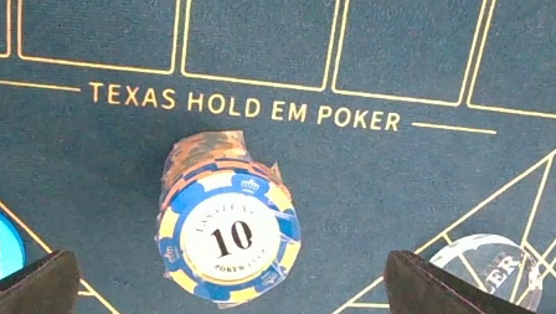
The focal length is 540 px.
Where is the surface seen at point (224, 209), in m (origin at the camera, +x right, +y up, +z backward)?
(-0.015, -0.014, -0.147)

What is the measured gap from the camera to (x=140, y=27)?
20.8 cm

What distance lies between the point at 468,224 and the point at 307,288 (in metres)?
0.083

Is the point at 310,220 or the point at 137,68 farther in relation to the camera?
the point at 310,220

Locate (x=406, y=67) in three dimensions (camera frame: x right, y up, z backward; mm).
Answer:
(54, 38, -234)

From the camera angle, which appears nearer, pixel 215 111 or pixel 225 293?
pixel 225 293

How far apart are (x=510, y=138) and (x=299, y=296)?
0.122 m

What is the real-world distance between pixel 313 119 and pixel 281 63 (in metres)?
0.028

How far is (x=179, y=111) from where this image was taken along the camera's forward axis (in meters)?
0.220

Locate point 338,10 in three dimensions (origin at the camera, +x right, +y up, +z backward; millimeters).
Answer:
(24, 59, -221)

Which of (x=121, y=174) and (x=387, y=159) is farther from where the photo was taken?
(x=387, y=159)

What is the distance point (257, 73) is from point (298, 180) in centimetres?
5.1

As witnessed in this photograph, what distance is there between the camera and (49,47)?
203 mm

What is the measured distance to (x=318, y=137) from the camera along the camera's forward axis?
0.768 feet

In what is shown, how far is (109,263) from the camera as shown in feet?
0.760

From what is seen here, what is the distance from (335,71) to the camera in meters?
0.228

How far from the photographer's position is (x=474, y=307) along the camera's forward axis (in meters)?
0.100

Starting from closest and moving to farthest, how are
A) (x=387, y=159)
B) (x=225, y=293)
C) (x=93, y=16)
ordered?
(x=225, y=293)
(x=93, y=16)
(x=387, y=159)

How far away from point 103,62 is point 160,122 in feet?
0.106

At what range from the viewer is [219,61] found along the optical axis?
0.217 meters

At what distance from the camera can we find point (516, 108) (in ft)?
0.818

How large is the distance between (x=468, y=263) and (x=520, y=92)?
0.083 meters

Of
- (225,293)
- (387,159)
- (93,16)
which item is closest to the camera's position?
(225,293)
